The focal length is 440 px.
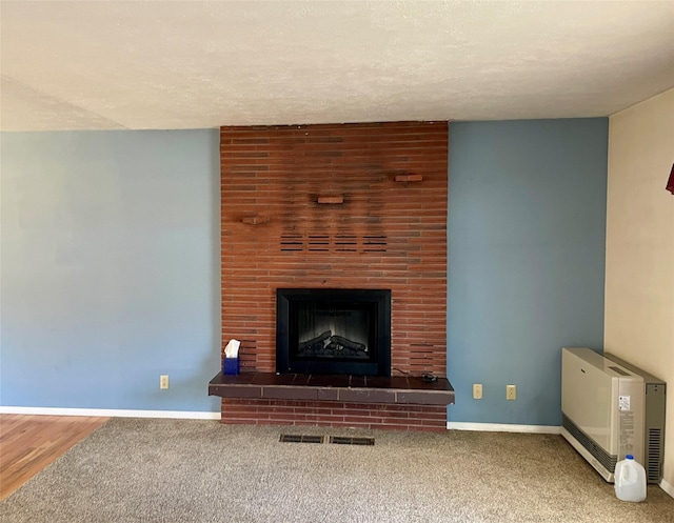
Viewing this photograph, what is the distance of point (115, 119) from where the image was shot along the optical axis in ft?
10.5

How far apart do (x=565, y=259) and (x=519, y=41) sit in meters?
1.88

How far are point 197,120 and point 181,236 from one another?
3.00 ft

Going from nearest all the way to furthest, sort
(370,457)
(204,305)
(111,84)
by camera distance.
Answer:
(111,84)
(370,457)
(204,305)

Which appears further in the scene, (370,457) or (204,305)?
(204,305)

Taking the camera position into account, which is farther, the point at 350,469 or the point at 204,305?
the point at 204,305

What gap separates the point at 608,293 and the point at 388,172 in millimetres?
1815

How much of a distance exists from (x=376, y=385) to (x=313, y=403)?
587mm

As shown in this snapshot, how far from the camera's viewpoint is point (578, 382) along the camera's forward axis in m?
2.94

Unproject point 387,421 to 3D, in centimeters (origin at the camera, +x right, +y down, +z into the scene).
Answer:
(38, 121, 332)

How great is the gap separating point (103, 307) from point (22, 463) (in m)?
1.20

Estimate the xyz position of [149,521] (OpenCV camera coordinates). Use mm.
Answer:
(-958, 1326, 2240)

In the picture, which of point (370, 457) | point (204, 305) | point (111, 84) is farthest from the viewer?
point (204, 305)

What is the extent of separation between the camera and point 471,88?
98.9 inches

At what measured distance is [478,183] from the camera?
3303mm

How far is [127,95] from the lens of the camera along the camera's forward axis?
2633 millimetres

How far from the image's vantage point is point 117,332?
360 cm

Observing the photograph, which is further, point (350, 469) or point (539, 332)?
point (539, 332)

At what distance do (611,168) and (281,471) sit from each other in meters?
3.05

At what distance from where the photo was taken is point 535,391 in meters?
3.31

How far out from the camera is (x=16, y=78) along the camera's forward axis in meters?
2.36

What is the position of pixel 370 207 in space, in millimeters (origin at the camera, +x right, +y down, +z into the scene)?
(249, -404, 3305)

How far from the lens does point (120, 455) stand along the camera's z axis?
9.66ft
